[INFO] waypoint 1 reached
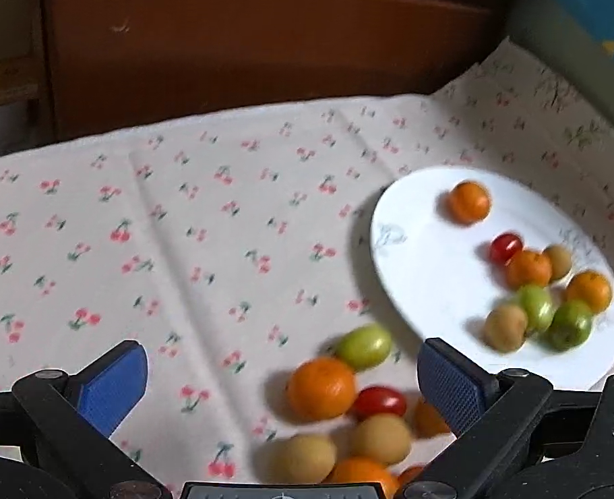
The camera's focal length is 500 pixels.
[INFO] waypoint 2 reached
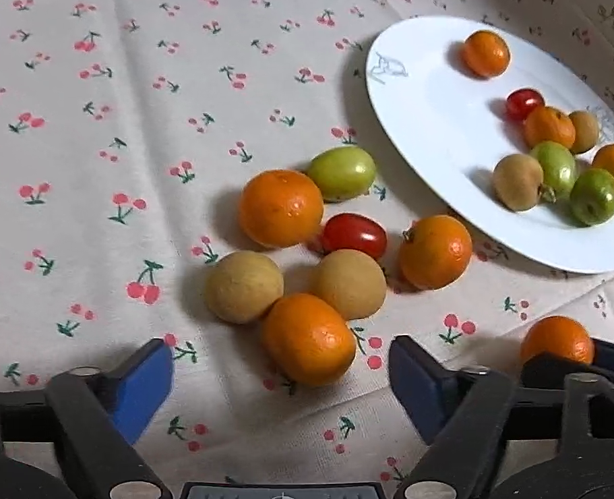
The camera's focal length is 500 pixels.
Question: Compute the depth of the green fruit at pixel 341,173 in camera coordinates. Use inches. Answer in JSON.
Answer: {"estimate_in": 8.5}

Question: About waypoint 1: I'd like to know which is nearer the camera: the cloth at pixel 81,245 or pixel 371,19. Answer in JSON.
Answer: {"estimate": "cloth at pixel 81,245"}

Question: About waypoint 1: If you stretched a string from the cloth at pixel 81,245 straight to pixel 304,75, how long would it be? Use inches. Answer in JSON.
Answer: {"estimate_in": 10.5}

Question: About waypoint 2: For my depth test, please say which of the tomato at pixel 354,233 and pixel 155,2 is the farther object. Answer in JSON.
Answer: {"estimate": "pixel 155,2"}

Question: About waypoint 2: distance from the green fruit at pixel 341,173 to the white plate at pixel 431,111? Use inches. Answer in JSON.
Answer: {"estimate_in": 3.5}

